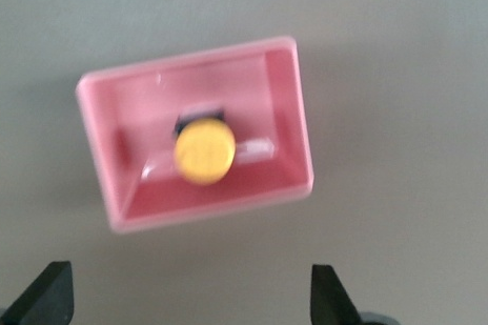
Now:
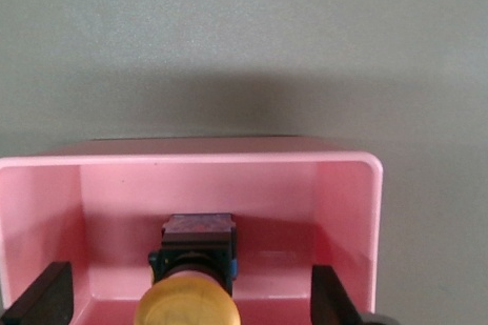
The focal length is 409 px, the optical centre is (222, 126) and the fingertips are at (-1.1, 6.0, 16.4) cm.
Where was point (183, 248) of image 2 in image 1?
[194, 117]
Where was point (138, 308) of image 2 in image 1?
[177, 144]
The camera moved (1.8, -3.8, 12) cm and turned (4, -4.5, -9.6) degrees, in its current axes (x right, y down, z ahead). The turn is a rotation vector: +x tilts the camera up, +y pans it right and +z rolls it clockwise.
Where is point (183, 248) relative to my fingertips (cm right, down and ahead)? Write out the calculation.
Same point in image 1: (194, 117)
Lens distortion: small
With the camera's turn undone = (194, 117) rotated by (-4, 4.5, 9.6) degrees = (226, 144)
Parallax in y = 144 - 248 = -104 px
Pixels from centre = 144 - 126 = 18 px
Depth = (focal length × move down - pixels from centre × move ahead) / parallax = (409 × (-3.8) - 18 × 12) / (-104) = (-1554.2 - 216) / (-104) = -1770.2 / (-104) = 17.0 cm
Right of the camera = (x - centre x) × depth / focal length = (183 - 222) × 17.0 / 409 = -1.6 cm
Down from the camera = (y - centre y) × depth / focal length = (248 - 126) × 17.0 / 409 = 5.1 cm
Offset = (right, down, depth) - fingertips = (-1.6, 5.1, 17.0) - (-1.1, 6.0, 16.4) = (-0.5, -0.9, 0.6) cm
Between the fingers? maybe
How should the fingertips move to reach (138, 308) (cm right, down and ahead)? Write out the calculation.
Same point in image 1: (177, 144)
Lens distortion: small
With the camera's turn undone = (177, 144) rotated by (-4, 4.5, 9.6) degrees = (204, 167)
Parallax in y = 167 - 308 = -141 px
Pixels from centre = 167 - 126 = 41 px
Depth = (focal length × move down - pixels from centre × move ahead) / parallax = (409 × (-3.8) - 41 × 12) / (-141) = (-1554.2 - 492) / (-141) = -2046.2 / (-141) = 14.5 cm
Right of the camera = (x - centre x) × depth / focal length = (138 - 222) × 14.5 / 409 = -3.0 cm
Down from the camera = (y - centre y) × depth / focal length = (308 - 126) × 14.5 / 409 = 6.5 cm
Offset = (right, down, depth) - fingertips = (-3.0, 6.5, 14.5) - (-1.1, 6.0, 16.4) = (-1.9, 0.5, -1.9) cm
Between the fingers? yes
